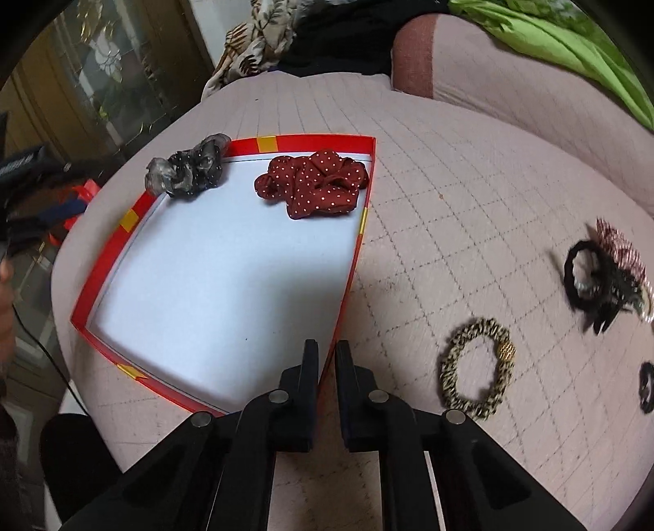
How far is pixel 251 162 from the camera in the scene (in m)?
0.264

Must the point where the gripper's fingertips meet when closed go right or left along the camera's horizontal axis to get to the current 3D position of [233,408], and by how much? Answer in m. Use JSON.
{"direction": "left", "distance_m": 0.057}

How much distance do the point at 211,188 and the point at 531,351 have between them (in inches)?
13.27

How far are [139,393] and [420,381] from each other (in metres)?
0.206

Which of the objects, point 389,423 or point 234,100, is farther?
point 234,100

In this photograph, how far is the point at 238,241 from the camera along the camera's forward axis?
0.655 feet

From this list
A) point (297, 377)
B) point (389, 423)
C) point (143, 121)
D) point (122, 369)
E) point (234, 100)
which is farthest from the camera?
point (143, 121)

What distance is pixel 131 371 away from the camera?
12.8cm

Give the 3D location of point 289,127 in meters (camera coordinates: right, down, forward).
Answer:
(-0.049, -0.228, 0.318)

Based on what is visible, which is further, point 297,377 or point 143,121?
point 143,121

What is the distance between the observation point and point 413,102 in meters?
0.341

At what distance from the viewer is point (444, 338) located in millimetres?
144

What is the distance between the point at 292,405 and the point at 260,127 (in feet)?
1.296

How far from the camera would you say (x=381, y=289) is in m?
0.168

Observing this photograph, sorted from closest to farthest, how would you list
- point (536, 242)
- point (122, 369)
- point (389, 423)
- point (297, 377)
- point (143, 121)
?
1. point (389, 423)
2. point (297, 377)
3. point (122, 369)
4. point (536, 242)
5. point (143, 121)

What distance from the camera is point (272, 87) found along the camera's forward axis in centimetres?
44.2

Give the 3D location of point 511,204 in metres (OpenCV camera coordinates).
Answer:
(0.190, -0.079, 0.192)

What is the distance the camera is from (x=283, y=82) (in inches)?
17.55

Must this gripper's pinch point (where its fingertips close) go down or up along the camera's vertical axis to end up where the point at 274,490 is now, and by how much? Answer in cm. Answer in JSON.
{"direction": "down", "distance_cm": 8.5}

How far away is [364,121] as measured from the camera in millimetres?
302

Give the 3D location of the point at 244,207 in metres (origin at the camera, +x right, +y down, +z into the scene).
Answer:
(-0.074, -0.070, 0.221)

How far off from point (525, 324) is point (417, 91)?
485mm

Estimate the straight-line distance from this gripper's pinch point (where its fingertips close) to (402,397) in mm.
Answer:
55

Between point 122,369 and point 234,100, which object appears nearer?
point 122,369

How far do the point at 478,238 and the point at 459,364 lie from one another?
108mm

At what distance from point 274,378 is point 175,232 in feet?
0.603

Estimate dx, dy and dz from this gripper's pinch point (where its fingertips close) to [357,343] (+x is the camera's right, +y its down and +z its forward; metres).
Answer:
(0.020, 0.002, 0.023)
